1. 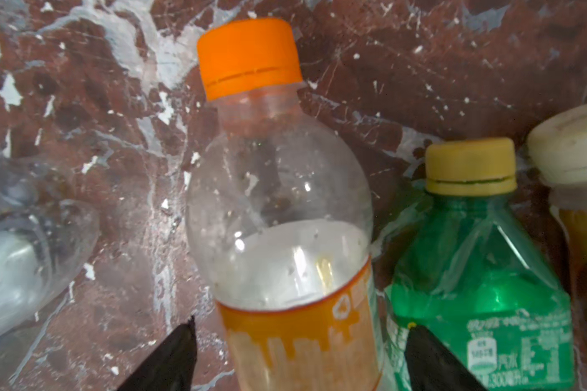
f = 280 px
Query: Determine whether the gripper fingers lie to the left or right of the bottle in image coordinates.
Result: left
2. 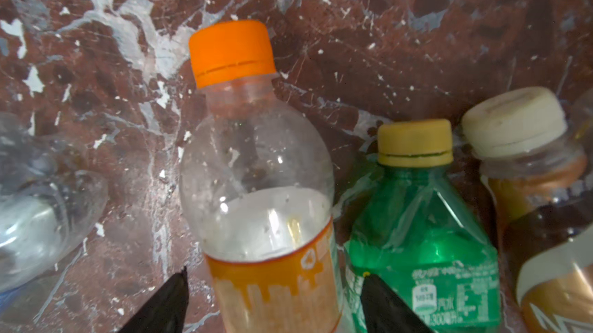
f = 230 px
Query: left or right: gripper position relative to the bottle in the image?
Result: left
